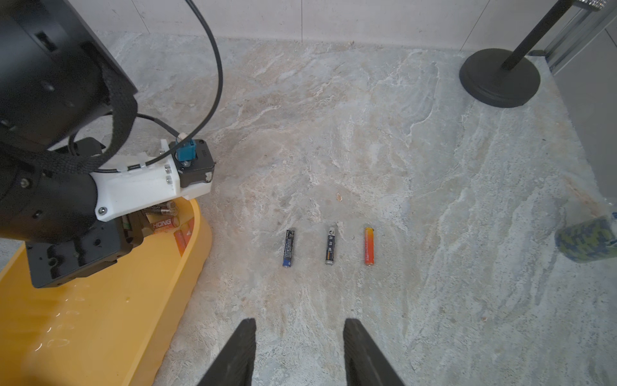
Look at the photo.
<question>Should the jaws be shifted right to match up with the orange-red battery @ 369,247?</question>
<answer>Yes</answer>
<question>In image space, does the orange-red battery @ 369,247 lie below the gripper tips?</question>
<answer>No</answer>
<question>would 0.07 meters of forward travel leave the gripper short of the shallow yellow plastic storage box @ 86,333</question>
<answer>Yes</answer>
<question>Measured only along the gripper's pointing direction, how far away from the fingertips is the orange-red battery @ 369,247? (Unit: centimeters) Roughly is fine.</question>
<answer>About 15 centimeters</answer>
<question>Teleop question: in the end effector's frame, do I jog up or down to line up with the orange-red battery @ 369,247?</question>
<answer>Down</answer>
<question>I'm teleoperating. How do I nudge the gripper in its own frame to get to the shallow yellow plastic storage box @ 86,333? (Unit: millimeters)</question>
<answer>Left: 242 millimeters, down: 143 millimeters, forward: 93 millimeters</answer>
